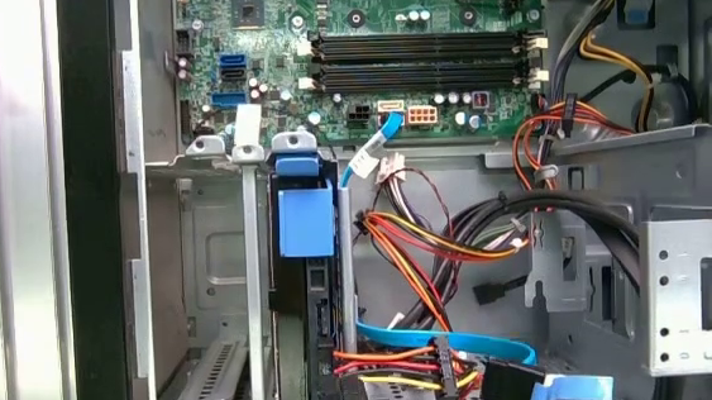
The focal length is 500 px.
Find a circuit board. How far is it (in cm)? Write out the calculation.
Location: (249, 9)
Edges: (176, 20), (543, 20)
Apparent span = 543 − 176 = 367 px
True span ≈ 24.6 cm
Depth = focal length × true span ÷ apparent span = 500 × 24.6 ÷ 367 = 33.5 cm
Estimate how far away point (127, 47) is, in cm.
18.2
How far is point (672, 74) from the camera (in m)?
0.339
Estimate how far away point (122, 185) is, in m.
0.181
